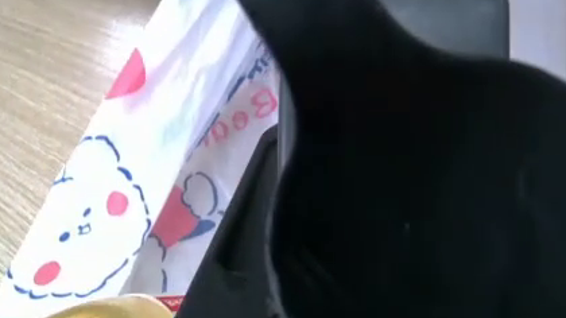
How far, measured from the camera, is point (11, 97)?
0.326 m

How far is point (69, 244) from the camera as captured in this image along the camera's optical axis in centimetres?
19.5

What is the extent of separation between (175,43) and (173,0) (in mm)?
18

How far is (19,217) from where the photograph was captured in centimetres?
28.8

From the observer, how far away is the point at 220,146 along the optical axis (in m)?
0.237

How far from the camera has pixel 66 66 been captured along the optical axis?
1.040 ft

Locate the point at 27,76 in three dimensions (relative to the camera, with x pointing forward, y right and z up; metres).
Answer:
(0.327, -0.180, 0.059)

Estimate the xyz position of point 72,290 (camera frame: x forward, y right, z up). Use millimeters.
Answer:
(201, -92, -58)

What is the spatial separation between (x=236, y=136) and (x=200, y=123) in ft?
0.087

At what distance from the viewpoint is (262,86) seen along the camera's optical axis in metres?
0.242

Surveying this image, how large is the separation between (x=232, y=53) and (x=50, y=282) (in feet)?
0.421

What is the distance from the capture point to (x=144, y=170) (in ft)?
0.663

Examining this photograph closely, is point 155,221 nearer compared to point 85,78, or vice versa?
point 155,221

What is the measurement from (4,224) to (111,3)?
0.537ft

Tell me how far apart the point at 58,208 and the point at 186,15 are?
97mm

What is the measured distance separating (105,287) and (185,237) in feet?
0.142

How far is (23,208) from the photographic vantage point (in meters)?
0.289

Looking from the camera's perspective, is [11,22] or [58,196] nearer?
[58,196]

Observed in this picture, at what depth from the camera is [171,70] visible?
0.195 metres

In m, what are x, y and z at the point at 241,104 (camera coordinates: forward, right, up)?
(0.237, -0.021, 0.029)
